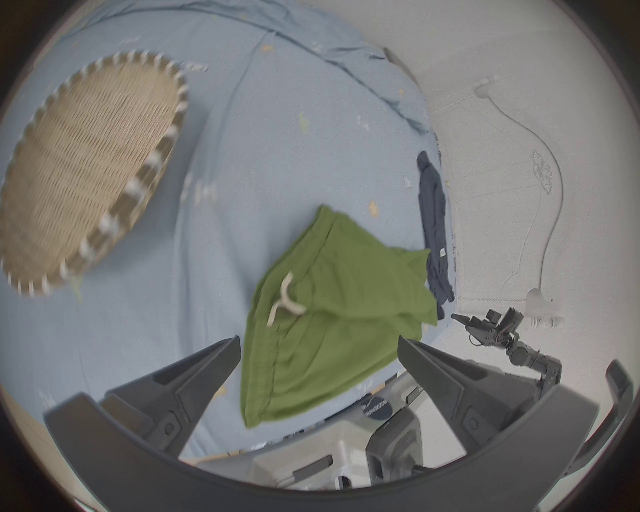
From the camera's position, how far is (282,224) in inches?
9.54

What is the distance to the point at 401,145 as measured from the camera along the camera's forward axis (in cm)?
50.2

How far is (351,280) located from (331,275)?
34 mm

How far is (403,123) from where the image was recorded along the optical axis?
552mm

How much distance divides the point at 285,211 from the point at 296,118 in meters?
0.188

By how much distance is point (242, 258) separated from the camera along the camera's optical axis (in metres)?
0.207

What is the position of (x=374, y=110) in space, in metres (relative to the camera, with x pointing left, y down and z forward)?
(-0.171, -0.458, 0.430)

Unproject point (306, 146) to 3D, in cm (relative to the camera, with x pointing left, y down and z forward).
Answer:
(2.4, -19.3, 27.3)

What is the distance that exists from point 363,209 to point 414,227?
9.80 inches

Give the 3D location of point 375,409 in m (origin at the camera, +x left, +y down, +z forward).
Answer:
(-0.129, 0.359, 0.308)

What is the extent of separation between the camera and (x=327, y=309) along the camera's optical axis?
22.8 centimetres

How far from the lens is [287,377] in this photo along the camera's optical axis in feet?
0.662

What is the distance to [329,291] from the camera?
0.756 ft

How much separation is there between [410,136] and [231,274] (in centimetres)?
80.1

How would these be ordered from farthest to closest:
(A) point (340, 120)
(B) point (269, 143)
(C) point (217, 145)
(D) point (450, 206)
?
1. (D) point (450, 206)
2. (A) point (340, 120)
3. (B) point (269, 143)
4. (C) point (217, 145)

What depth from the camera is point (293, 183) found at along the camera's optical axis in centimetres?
25.6

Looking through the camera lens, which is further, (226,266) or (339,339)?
(339,339)

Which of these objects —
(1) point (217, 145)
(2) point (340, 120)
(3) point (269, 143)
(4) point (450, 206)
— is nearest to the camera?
(1) point (217, 145)

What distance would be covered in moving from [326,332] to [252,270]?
5.45 inches

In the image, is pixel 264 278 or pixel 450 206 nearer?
pixel 264 278

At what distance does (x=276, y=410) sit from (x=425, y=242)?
1.990 ft

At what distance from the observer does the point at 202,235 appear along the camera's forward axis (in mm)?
179

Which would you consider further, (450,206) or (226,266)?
(450,206)
